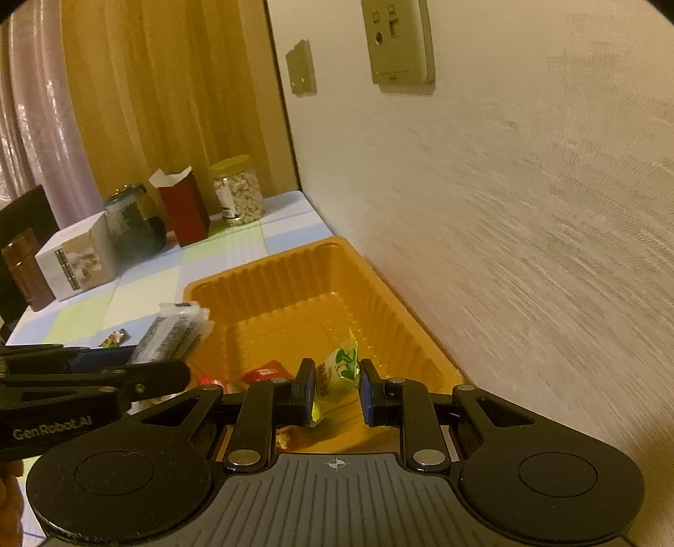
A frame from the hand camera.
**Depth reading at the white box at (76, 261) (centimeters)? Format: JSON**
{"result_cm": 51.7}

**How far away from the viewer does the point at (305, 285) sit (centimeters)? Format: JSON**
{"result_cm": 40.1}

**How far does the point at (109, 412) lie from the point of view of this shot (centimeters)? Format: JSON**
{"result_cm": 8.9}

